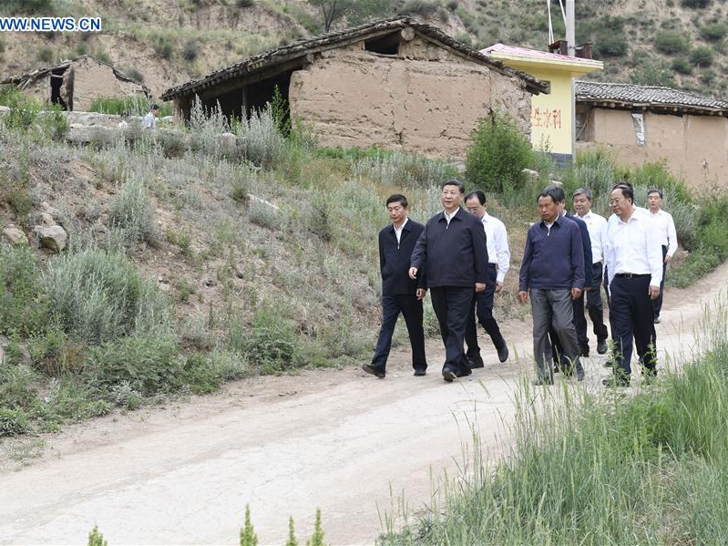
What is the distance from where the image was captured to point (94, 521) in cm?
483

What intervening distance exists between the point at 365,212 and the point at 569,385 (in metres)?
9.16

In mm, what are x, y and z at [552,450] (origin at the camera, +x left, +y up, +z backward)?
(-1082, -1019, -4748)

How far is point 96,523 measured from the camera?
478 centimetres

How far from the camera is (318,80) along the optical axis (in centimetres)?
1812

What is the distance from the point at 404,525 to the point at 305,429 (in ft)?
7.73

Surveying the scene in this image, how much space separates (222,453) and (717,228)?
16893 millimetres

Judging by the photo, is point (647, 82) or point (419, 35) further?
point (647, 82)

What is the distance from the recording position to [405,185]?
56.3 ft

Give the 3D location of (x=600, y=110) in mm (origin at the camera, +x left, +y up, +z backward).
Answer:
(-8237, 5639, -28767)

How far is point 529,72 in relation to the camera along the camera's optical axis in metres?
29.1

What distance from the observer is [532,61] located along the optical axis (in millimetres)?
28390

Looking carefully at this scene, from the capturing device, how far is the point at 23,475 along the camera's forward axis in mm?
5849

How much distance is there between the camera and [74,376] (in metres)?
8.05

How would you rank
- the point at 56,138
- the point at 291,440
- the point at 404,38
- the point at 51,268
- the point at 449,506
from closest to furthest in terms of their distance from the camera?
the point at 449,506, the point at 291,440, the point at 51,268, the point at 56,138, the point at 404,38

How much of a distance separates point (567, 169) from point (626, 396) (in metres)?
16.3

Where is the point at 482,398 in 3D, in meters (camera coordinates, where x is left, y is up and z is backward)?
(-1.07, -1.14, -7.51)

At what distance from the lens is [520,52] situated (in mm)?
29314

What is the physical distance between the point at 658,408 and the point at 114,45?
41746 mm

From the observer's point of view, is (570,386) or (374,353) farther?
(374,353)

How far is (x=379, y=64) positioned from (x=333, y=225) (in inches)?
272

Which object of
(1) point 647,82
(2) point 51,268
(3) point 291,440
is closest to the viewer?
(3) point 291,440

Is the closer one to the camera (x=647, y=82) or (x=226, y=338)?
(x=226, y=338)
